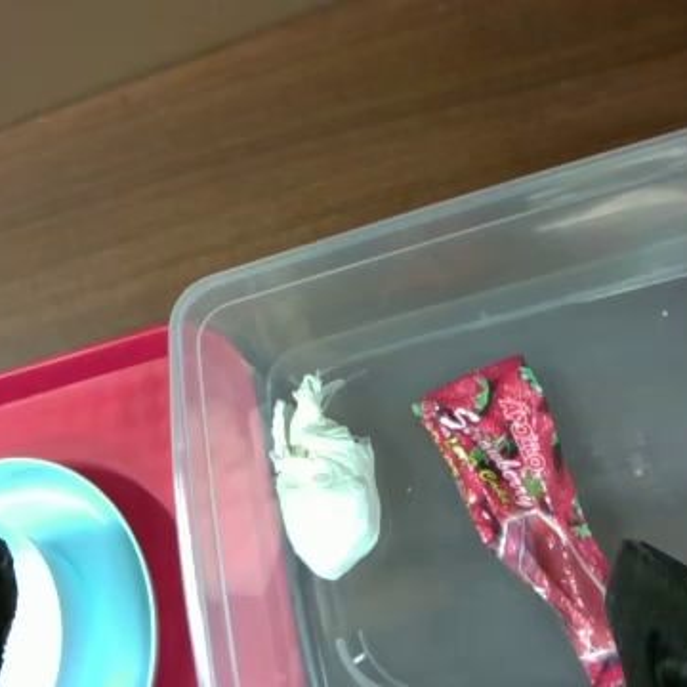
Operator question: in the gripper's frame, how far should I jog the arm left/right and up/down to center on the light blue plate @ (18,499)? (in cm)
It's 16.1 centimetres left and 14.7 centimetres down.
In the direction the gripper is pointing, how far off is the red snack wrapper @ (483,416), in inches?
I'd say 6.7 inches.
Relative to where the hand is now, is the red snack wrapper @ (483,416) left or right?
Going by the photo, right.
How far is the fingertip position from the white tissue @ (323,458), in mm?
Roughly 180 millimetres.
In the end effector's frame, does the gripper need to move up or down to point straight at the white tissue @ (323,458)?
Go down.
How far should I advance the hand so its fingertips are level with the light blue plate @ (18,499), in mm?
Looks like 197 millimetres.
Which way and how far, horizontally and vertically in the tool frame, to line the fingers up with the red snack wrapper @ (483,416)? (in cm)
It's 7.7 centimetres right and 7.7 centimetres down.
